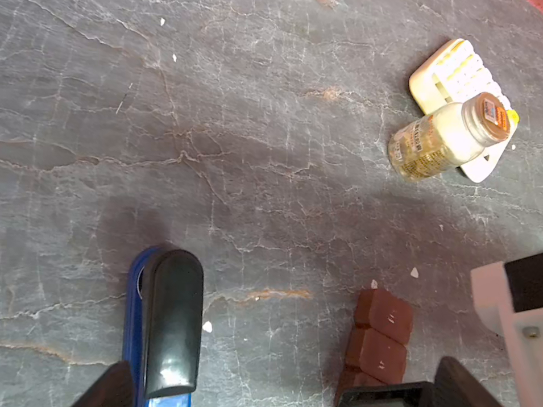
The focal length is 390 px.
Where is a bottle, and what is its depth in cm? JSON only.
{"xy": [452, 135], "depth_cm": 31.3}
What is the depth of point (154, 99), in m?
0.276
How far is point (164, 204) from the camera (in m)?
0.258
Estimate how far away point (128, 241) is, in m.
0.241
